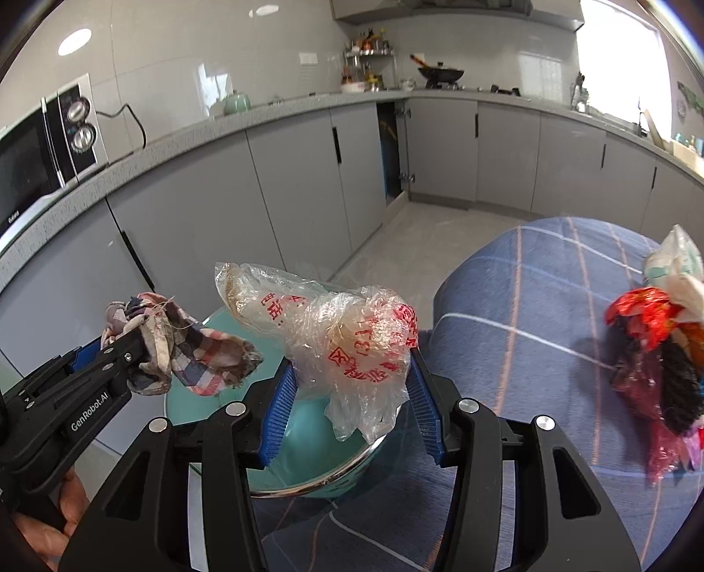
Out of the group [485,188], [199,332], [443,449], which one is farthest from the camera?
[485,188]

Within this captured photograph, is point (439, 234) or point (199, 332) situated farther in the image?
point (439, 234)

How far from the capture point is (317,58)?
133.0cm

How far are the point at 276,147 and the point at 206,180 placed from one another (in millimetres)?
253

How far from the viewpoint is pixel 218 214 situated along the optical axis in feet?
1.99

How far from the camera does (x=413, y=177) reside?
5.488 feet

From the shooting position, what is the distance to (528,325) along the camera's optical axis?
18.4cm

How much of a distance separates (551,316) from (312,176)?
855 mm

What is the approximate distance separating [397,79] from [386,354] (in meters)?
2.35

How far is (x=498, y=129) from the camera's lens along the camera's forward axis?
1181 millimetres

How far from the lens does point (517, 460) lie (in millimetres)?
60

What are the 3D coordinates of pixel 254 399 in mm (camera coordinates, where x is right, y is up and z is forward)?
(-31, -37, 82)

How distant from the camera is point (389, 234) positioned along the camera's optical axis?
150.4 centimetres

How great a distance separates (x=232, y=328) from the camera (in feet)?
0.94

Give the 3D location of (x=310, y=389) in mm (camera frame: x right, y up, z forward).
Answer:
(-18, -48, 125)

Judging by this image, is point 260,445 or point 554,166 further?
point 554,166

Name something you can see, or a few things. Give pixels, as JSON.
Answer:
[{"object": "crumpled clear plastic bag", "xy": [339, 335]}, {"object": "teal bowl", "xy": [308, 440]}]

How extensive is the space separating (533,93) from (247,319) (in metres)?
2.27
